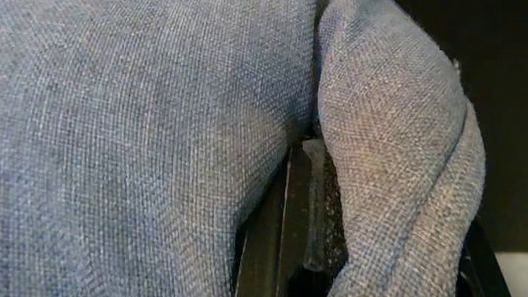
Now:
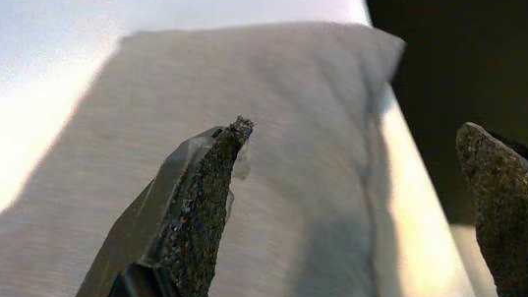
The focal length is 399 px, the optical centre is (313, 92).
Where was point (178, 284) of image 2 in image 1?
on the gripper
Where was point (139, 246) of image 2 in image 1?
on the gripper
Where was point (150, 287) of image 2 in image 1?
on the gripper
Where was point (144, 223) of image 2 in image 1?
on the gripper
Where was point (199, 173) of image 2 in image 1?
on the gripper
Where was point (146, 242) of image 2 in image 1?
on the gripper
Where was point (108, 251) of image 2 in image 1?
on the gripper
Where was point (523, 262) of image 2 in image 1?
on the gripper
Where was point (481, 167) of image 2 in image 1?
on the gripper
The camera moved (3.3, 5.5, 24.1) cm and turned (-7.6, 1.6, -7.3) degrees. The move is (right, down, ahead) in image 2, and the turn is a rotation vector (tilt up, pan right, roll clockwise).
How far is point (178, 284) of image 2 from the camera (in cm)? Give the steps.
Match in image 1: it moves with the camera, so can't triangulate
Depth ~ 7.3 cm
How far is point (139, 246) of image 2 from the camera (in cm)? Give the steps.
Match in image 1: it moves with the camera, so can't triangulate
Depth ~ 6.8 cm
